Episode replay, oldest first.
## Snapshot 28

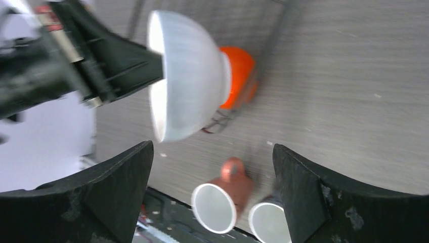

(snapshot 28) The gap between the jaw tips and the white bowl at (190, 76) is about 2.4 in.
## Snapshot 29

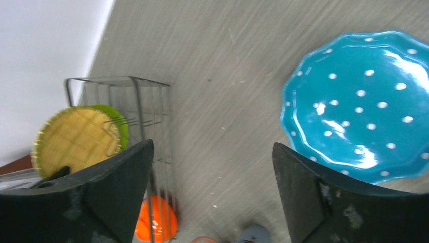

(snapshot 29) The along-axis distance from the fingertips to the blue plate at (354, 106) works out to 4.7 in.
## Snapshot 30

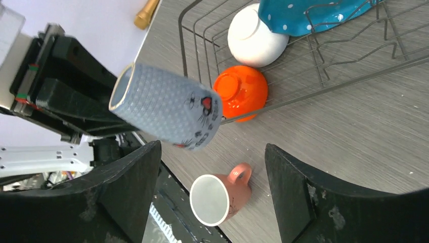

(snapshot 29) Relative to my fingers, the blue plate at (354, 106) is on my right.
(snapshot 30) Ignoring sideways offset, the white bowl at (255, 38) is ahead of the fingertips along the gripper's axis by 10.3 in.
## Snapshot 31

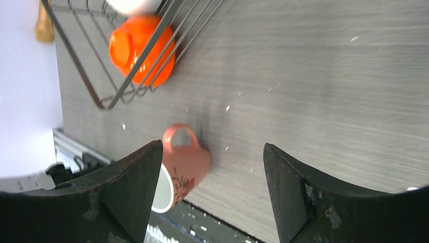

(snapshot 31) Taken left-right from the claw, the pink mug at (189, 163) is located 1.4 in left.
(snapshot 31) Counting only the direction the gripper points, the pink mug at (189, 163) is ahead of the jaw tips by 2.7 in.
